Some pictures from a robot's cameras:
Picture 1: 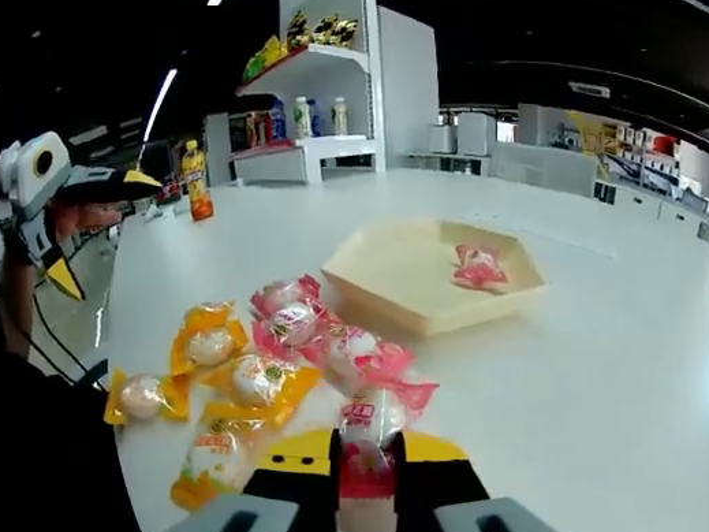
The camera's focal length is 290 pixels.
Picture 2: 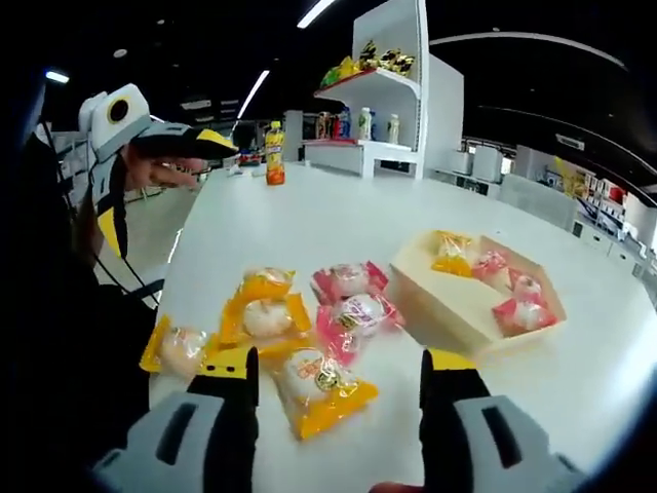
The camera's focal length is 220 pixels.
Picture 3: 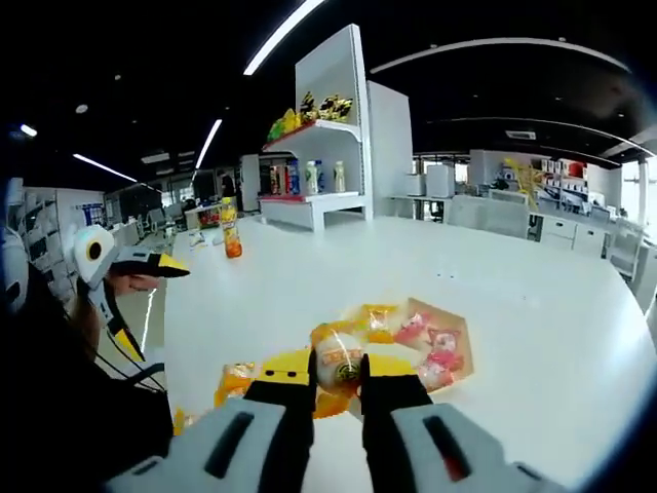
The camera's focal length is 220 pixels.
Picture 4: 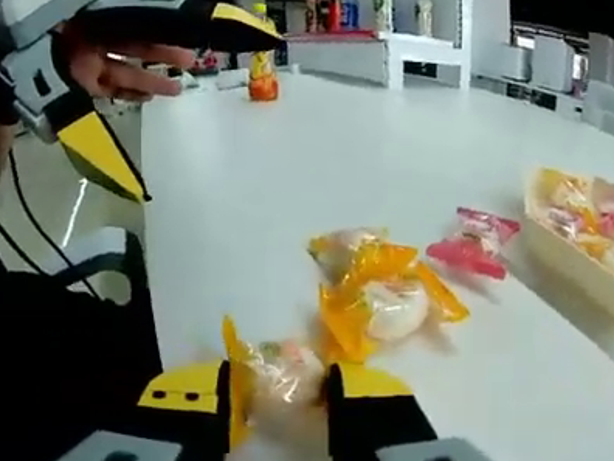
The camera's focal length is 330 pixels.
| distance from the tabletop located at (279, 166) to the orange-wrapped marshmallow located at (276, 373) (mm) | 251 |
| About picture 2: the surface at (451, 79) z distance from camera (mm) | 2161 |
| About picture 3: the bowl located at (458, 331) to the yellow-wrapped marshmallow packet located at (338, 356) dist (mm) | 246 |
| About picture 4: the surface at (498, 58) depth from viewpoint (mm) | 2060 |
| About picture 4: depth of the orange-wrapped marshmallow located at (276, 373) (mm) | 109 |
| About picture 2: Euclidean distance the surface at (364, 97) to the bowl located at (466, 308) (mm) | 1360 |
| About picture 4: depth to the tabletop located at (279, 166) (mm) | 331 |
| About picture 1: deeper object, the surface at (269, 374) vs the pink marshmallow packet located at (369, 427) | surface at (269, 374) |
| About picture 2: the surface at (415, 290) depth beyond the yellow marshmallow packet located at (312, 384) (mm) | 66 |
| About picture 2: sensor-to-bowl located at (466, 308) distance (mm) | 175 |
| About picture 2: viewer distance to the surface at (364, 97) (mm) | 1105 |
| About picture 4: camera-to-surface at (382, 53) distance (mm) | 818 |
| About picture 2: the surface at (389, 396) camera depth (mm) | 108 |
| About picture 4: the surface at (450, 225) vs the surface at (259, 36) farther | surface at (450, 225) |
